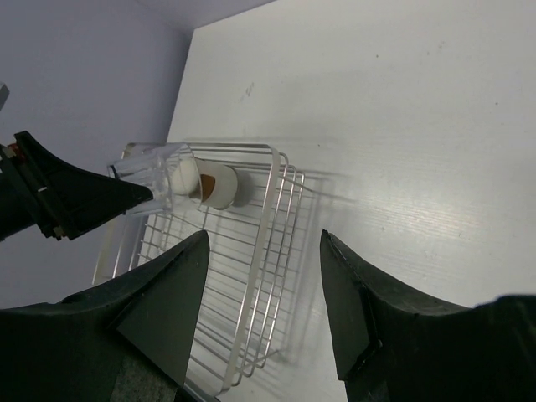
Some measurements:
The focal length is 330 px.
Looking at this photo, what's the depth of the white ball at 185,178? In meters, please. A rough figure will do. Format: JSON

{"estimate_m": 0.49}

